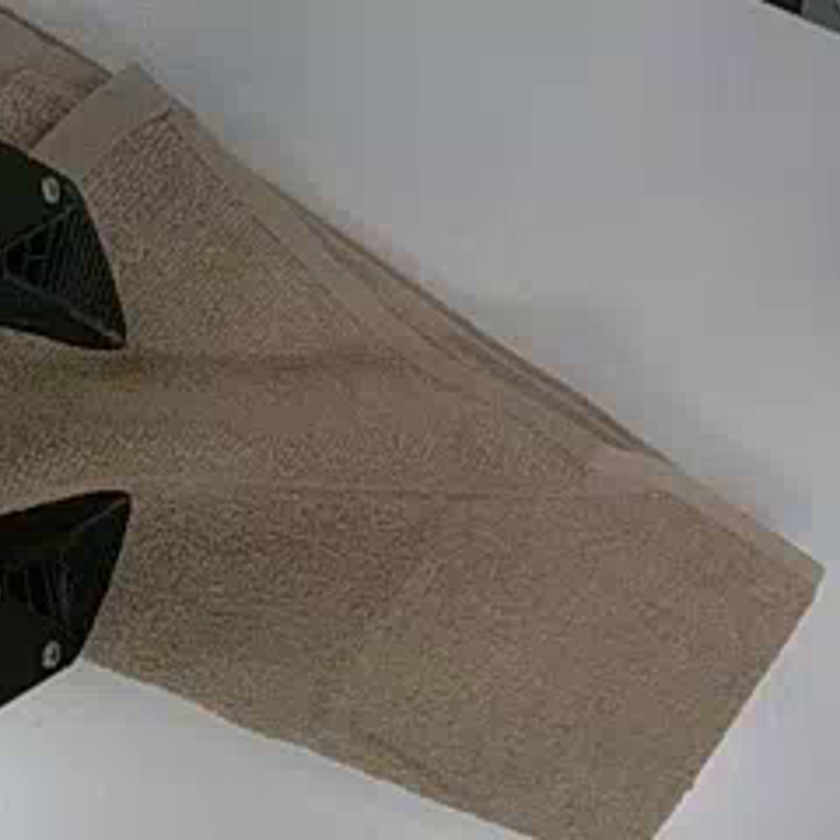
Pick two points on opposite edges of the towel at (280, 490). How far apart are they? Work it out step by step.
Real span ≈ 17.3 cm
Edge pixels: (186, 694), (383, 272)
Span in pixels = √((383 - 186)² + (694 - 272)²) = 466 px
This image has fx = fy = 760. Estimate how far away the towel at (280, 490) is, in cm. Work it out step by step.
Depth = focal length · real span / span in pixels = 760 · 17.3 / 466 = 28.2 cm
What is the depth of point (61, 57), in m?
0.24
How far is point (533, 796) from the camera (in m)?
0.33
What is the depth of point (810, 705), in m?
0.43
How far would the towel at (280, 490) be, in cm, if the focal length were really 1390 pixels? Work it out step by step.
Depth = focal length · real span / span in pixels = 1390 · 17.3 / 466 = 51.6 cm
